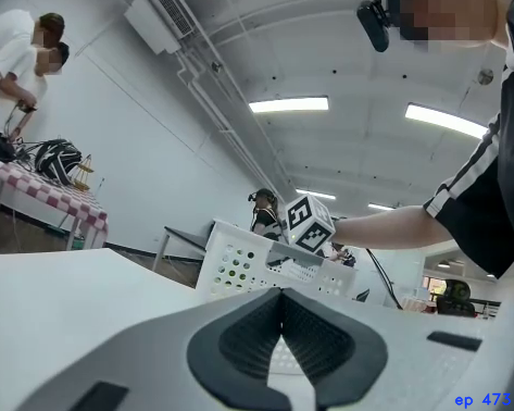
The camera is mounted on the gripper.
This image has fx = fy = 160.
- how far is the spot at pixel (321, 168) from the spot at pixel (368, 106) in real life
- 2.50m
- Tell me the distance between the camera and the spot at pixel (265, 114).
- 3.47m
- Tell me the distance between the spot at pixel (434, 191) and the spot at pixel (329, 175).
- 3.18m
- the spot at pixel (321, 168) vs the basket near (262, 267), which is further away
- the spot at pixel (321, 168)
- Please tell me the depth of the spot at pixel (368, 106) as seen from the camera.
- 2.17m
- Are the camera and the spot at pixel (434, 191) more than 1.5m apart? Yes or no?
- yes
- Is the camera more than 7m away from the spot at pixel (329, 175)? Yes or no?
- no
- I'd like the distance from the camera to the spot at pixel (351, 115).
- 2.53m
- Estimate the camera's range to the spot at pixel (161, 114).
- 2.35m
